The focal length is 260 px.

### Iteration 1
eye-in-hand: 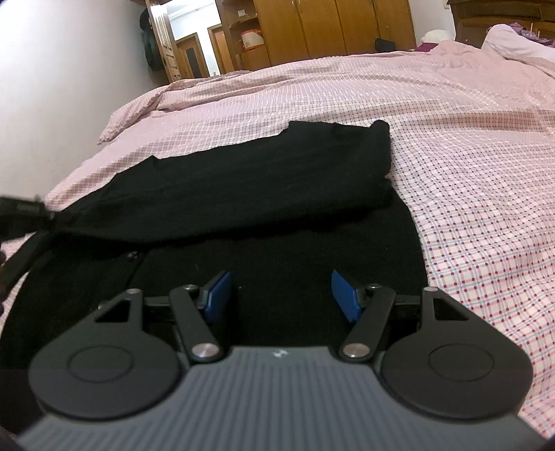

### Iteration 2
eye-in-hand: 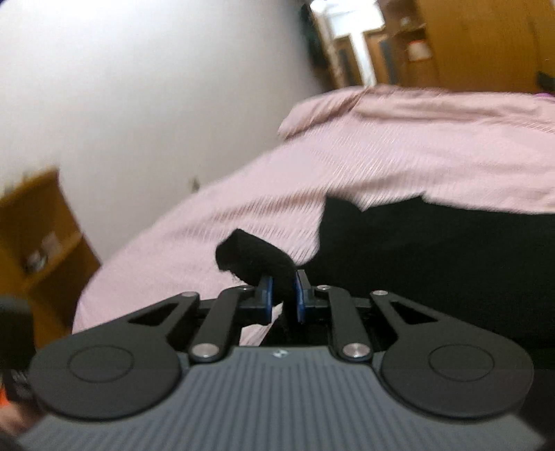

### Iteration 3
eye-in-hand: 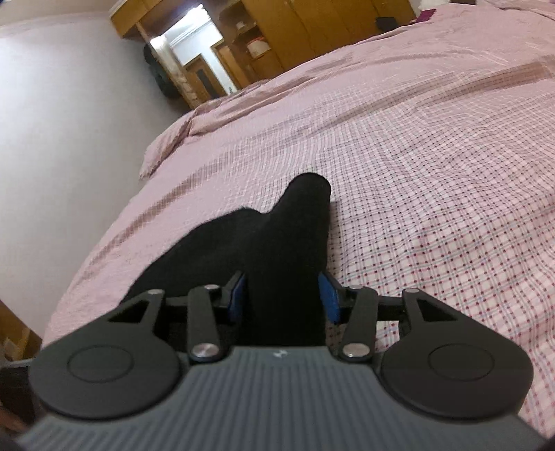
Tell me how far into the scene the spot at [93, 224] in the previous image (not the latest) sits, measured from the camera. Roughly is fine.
117 centimeters
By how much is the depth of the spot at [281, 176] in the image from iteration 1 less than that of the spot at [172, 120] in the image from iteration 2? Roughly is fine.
126 centimeters
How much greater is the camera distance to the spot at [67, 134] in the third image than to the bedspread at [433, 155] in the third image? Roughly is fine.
122 centimeters
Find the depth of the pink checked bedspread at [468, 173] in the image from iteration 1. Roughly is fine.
20 centimeters
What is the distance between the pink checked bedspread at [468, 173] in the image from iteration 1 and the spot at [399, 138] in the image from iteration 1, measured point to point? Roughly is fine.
10 centimeters
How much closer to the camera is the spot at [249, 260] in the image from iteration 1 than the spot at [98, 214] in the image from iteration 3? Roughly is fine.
145 centimeters
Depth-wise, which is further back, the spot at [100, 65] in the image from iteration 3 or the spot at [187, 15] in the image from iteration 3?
the spot at [187, 15] in the image from iteration 3
